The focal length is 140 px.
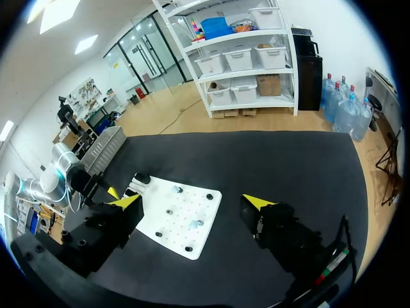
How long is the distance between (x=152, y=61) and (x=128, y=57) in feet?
2.934

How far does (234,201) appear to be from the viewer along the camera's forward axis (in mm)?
256

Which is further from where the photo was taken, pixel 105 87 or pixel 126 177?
pixel 105 87

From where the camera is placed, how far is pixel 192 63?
4.929 feet

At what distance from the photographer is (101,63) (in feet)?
9.852

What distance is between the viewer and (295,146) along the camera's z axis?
0.273m

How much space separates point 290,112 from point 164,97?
2819 millimetres

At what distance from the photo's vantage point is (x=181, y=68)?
3.164 meters

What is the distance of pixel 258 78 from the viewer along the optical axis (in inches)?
50.14

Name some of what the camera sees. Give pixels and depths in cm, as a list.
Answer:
- board (205, 232): 23.0 cm

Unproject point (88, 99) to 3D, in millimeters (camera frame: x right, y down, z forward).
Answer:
(-3253, -1503, 2910)

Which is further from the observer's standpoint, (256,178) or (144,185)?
(144,185)

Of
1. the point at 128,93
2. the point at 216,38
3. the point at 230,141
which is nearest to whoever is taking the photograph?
the point at 230,141

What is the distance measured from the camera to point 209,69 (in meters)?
1.316

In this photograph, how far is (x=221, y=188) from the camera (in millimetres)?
289

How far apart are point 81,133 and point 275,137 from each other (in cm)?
270.8

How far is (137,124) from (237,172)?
2809mm

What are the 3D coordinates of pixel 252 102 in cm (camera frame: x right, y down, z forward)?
(64.9, -56.3, 143.0)
